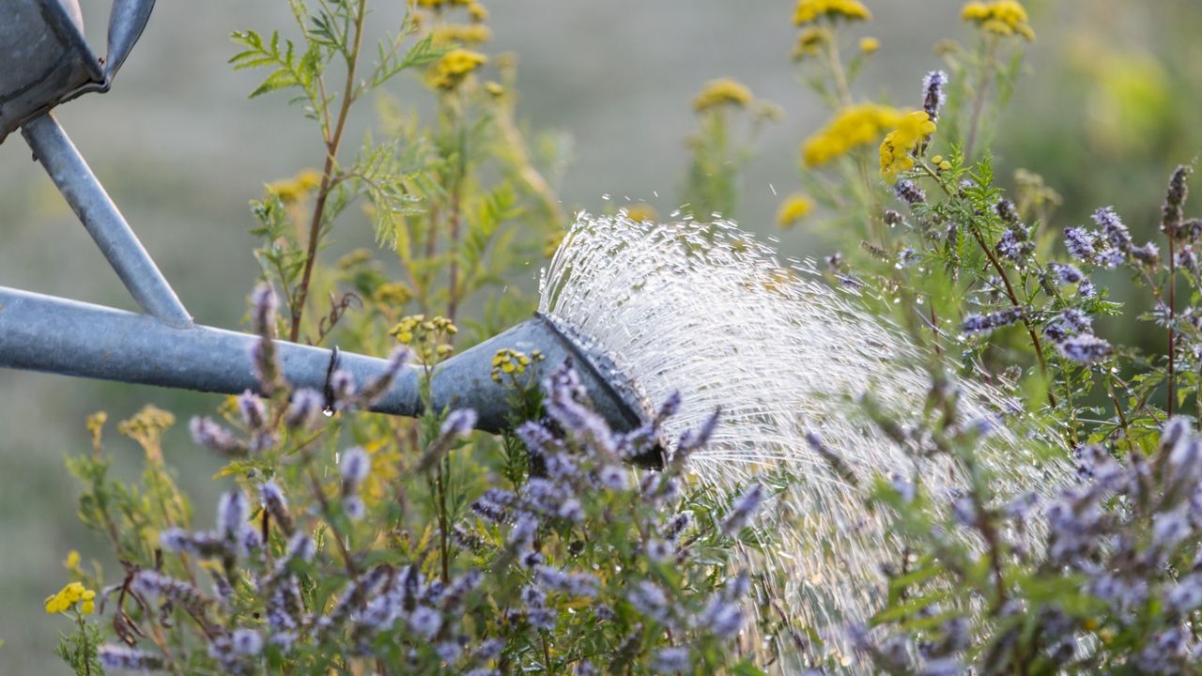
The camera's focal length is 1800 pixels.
range to the plant stem @ x=1170, y=329 (centimeters) ... 120
Euclidean the metal tube @ x=103, y=222–the plant stem @ x=1170, y=329 (centimeters) ... 71
approx. length of the metal tube @ x=103, y=222 (centimeters) ... 17
range to the metal tube @ x=103, y=222 (centimeters) ... 119
